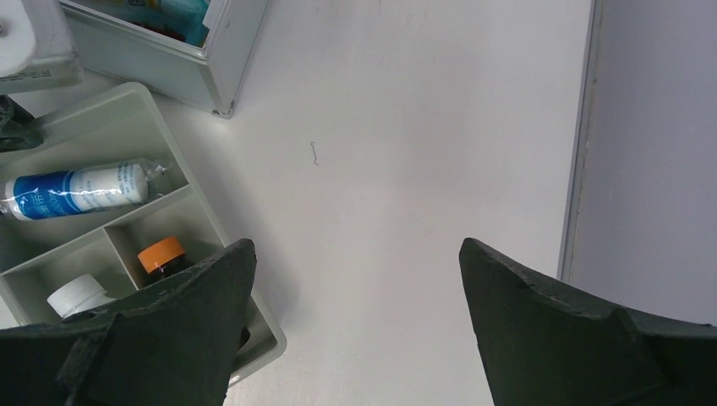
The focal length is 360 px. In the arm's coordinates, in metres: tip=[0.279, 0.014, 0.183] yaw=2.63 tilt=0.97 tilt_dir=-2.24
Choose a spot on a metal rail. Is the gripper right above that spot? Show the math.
Metal rail: at (580, 134)
Spot straight below the gripper: (313, 234)
Gap right in the picture: about 0.307 m
Gap up in the picture: about 0.109 m
Picture right, in the arm's axes = (cos(yaw), sin(yaw)) = (cos(2.63), sin(2.63)) = (-0.872, 0.490)
Picture up, in the arm's axes = (-sin(yaw), cos(yaw)) = (-0.490, -0.872)
Move = gap right * picture right + gap up * picture up = 0.307 * (-0.872, 0.490) + 0.109 * (-0.490, -0.872) = (-0.321, 0.055) m
New position = tip + move = (0.279, 0.014) + (-0.321, 0.055) = (-0.042, 0.069) m
Distance to move = sqrt((-0.321)^2 + 0.055^2) = 0.326 m
Lined up (within 0.02 m)? 0.326 >= 0.02, so no
